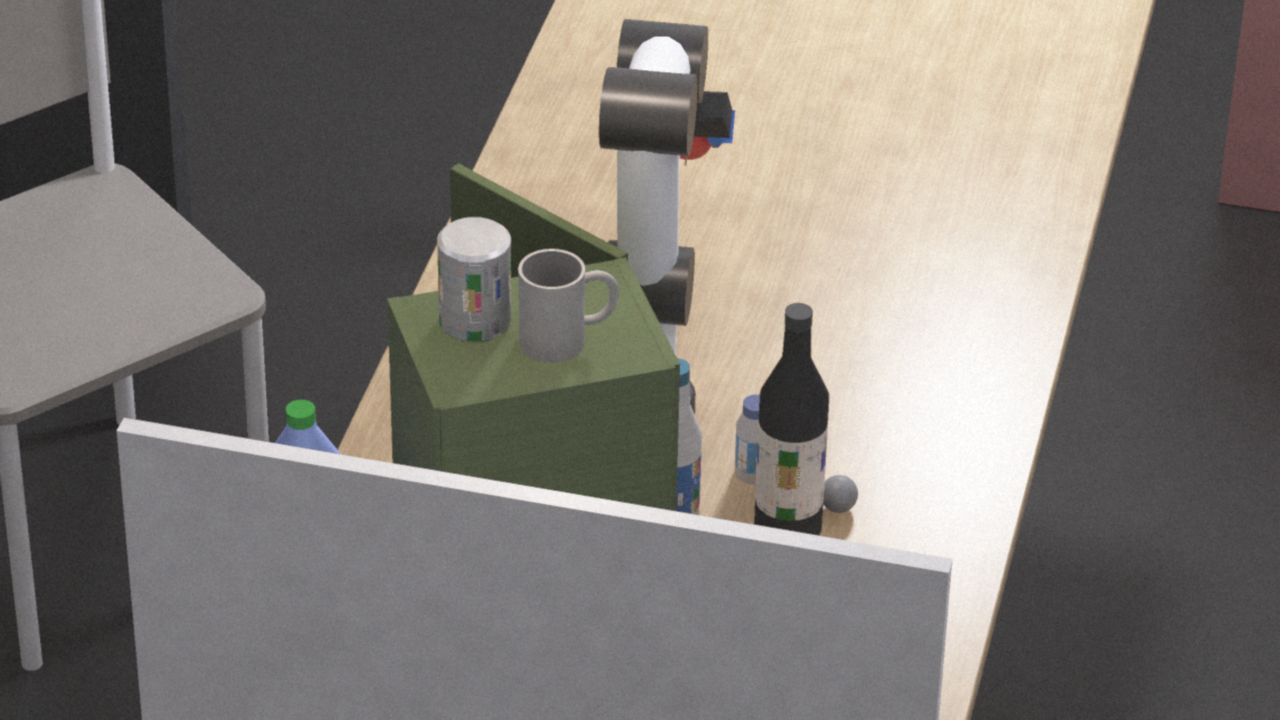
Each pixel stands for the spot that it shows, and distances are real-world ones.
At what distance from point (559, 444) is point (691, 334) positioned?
68.1 centimetres

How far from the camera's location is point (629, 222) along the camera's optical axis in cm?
424.7

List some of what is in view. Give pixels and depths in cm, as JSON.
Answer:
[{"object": "bottle", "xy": [792, 434], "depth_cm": 418.5}, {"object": "mug", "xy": [557, 304], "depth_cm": 387.3}]

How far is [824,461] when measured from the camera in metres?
4.240

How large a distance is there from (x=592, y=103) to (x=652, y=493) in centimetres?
106.5

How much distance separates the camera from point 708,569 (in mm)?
3561

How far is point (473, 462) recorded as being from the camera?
391.0cm

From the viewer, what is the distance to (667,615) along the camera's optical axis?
11.836ft

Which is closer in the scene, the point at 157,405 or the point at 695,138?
the point at 695,138

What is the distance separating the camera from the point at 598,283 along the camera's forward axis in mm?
4024

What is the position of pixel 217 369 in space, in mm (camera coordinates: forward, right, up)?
(5843, -638, -14)

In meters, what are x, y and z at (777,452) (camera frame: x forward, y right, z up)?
(4.206, 0.149, -0.101)

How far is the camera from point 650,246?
4.264 meters

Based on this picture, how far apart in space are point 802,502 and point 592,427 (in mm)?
399

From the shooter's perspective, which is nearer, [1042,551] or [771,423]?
[771,423]

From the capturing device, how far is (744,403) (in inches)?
170.20

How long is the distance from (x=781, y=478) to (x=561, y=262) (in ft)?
1.473

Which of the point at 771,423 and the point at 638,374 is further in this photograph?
the point at 771,423
